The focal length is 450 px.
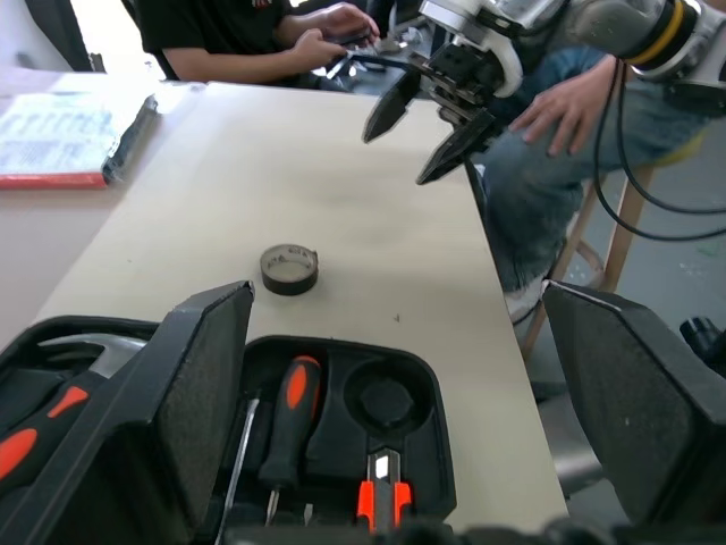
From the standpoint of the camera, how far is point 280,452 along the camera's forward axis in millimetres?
251

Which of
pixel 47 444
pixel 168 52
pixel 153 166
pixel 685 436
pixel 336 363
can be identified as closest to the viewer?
pixel 685 436

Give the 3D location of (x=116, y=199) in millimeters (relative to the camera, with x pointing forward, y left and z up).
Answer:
(430, 238, 71)

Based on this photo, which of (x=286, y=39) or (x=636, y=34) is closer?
(x=636, y=34)

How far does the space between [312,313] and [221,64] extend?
777 mm

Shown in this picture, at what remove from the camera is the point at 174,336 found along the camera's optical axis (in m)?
0.07

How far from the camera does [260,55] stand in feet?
3.30

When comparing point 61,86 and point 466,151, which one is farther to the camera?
point 61,86

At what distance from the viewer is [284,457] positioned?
0.25m

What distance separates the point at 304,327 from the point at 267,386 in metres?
0.06

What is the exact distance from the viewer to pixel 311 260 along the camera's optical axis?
0.38m

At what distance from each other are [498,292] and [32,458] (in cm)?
34.0

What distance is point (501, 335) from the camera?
35.3 cm

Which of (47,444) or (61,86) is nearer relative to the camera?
(47,444)

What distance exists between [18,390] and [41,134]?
0.33 metres

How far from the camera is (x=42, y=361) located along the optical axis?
0.28m

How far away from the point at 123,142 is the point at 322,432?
39.7 centimetres

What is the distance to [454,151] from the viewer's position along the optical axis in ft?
1.15

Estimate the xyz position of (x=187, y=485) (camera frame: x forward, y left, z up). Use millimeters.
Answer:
(66, 26, -32)

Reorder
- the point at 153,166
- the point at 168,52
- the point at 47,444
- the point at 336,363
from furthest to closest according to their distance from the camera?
the point at 168,52 → the point at 153,166 → the point at 336,363 → the point at 47,444

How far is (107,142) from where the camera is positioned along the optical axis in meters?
0.47

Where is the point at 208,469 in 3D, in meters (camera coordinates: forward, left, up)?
(0.073, 0.026, -0.033)

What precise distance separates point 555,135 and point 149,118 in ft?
1.70
